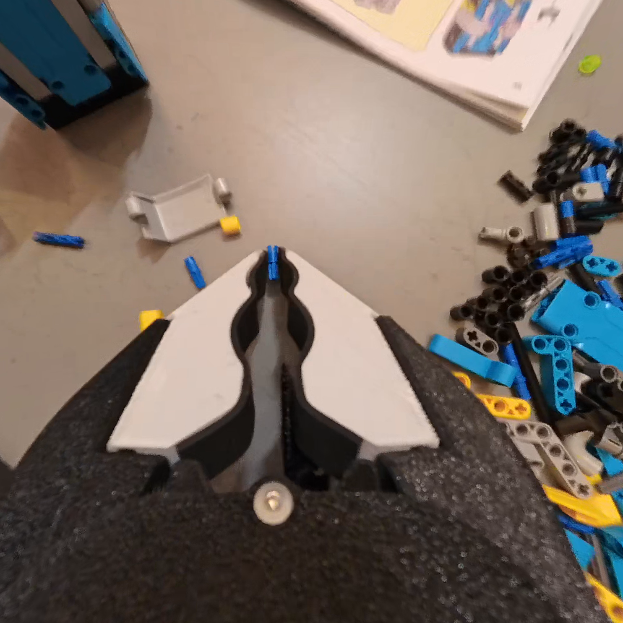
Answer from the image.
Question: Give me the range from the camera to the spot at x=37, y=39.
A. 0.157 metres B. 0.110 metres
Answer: B

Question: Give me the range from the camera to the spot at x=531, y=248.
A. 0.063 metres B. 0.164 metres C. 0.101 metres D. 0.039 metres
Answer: B

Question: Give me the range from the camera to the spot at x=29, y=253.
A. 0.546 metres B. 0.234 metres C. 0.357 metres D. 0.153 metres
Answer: D

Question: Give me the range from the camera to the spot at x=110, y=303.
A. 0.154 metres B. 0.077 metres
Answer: A

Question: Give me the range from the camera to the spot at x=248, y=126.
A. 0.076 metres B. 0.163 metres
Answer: B

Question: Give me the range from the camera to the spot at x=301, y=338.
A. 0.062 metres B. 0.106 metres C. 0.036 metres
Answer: B

